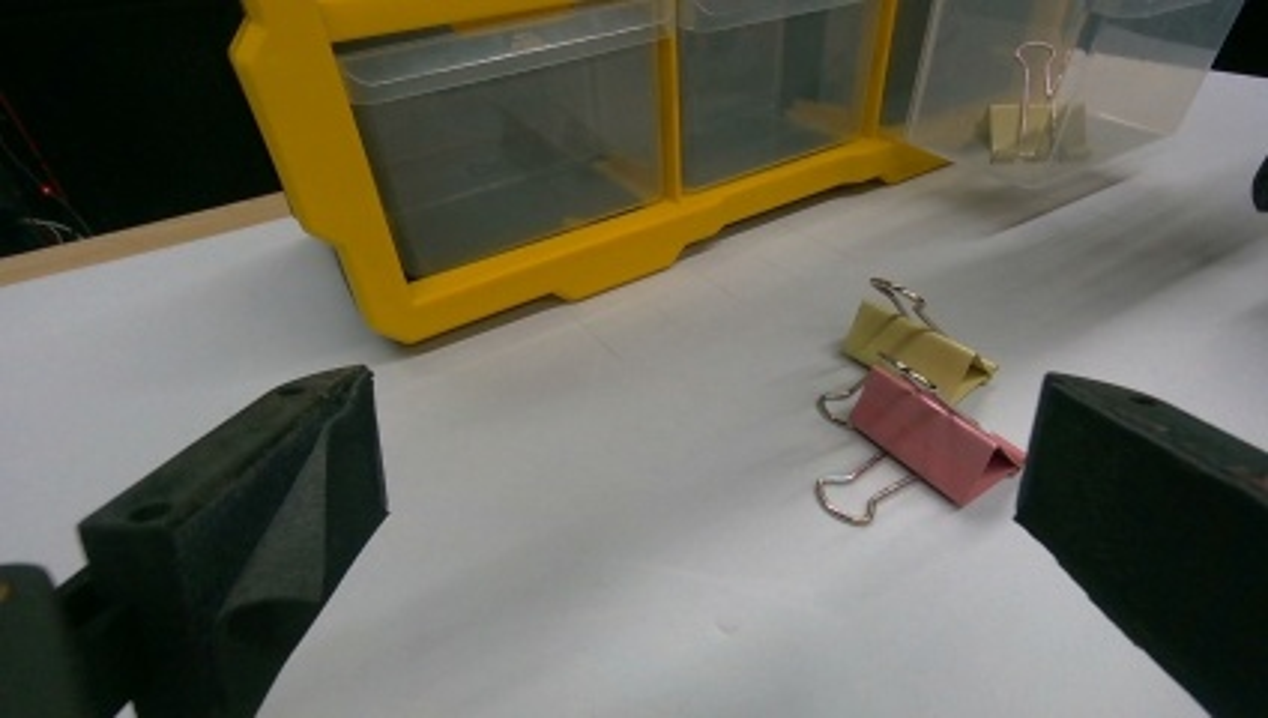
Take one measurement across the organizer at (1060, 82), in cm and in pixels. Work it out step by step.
Actual size ≈ 13.3 cm
Opposite edges: (916, 92), (1194, 92)
Size in pixels = 1194 − 916 = 278 px
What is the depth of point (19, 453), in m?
0.217
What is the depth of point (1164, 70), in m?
0.281
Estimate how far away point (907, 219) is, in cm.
31.5
